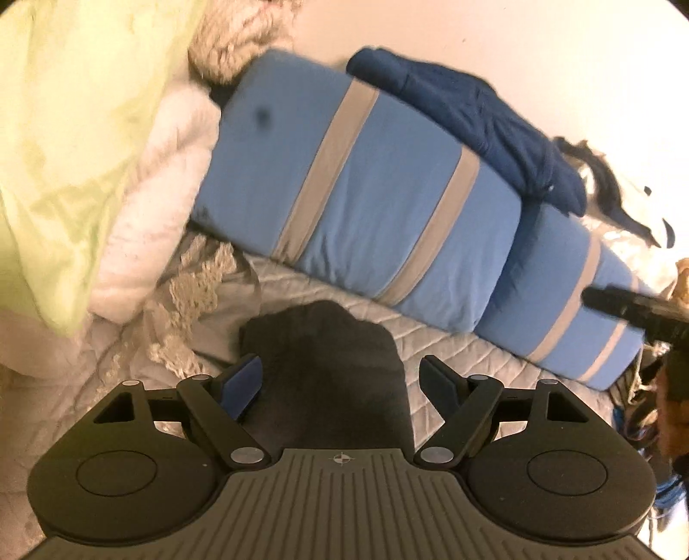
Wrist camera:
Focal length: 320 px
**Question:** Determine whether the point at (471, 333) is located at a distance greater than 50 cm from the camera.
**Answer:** yes

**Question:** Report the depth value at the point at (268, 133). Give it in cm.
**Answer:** 41 cm

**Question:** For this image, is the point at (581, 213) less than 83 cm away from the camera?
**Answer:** yes

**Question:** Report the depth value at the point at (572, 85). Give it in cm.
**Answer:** 56 cm

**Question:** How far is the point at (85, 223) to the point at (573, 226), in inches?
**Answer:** 29 in

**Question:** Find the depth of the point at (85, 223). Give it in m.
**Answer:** 0.16 m

